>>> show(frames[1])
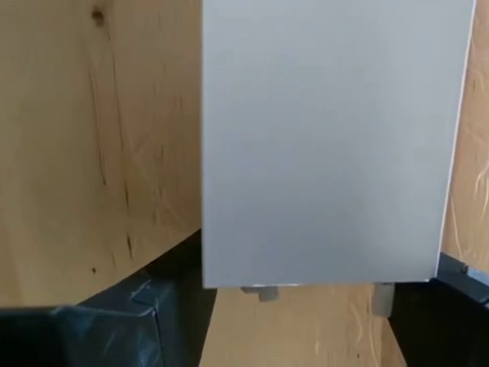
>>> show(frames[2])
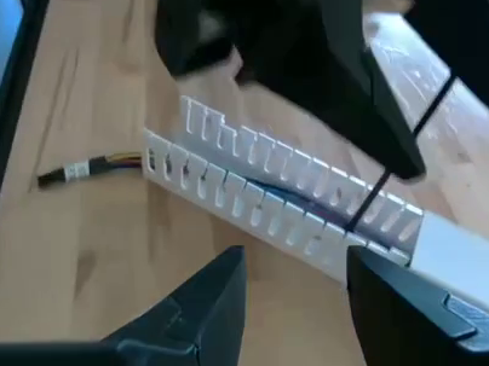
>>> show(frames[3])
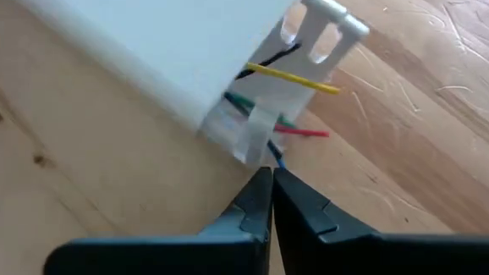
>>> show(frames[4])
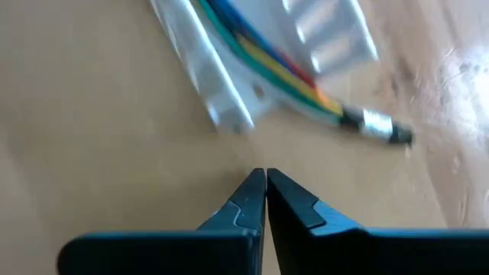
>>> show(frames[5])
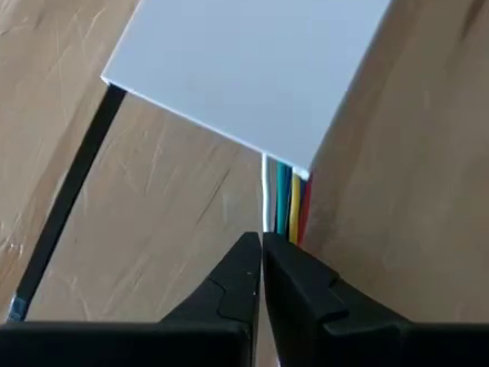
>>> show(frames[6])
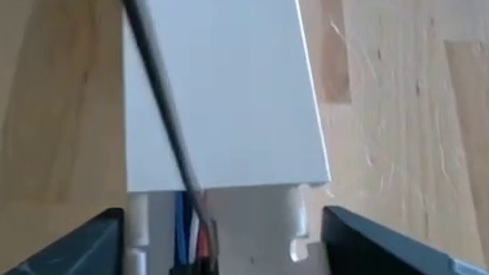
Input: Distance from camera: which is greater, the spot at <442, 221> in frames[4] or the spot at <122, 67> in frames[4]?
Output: The spot at <442, 221> in frames[4]
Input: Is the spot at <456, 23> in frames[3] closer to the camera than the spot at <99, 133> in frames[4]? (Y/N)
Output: N
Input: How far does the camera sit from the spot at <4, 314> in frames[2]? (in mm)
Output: Approx. 222 mm
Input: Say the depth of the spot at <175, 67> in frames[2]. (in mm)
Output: Approx. 150 mm
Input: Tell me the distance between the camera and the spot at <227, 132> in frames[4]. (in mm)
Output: Approx. 112 mm
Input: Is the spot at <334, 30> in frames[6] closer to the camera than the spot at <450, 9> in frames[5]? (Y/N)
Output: N
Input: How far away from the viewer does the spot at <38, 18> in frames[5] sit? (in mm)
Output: Approx. 145 mm
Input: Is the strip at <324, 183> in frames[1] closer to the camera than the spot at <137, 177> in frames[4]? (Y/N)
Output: Y
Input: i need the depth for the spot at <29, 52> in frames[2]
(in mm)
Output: Approx. 368 mm
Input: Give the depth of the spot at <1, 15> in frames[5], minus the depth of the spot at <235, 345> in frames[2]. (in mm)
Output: 63 mm
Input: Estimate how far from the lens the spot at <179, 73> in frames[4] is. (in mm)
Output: Approx. 109 mm
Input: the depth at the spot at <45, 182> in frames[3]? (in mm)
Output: Approx. 109 mm
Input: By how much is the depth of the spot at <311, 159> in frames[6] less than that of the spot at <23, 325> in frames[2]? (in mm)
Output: 116 mm
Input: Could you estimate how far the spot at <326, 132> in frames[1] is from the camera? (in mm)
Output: Approx. 64 mm
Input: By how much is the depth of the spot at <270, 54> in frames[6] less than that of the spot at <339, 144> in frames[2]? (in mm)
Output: 241 mm
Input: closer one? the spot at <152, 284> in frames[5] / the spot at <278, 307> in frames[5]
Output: The spot at <278, 307> in frames[5]
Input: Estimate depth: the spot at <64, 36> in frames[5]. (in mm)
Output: Approx. 144 mm
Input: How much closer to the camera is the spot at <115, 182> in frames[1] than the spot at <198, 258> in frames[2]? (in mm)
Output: 148 mm
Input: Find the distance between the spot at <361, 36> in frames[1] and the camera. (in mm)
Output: Approx. 60 mm
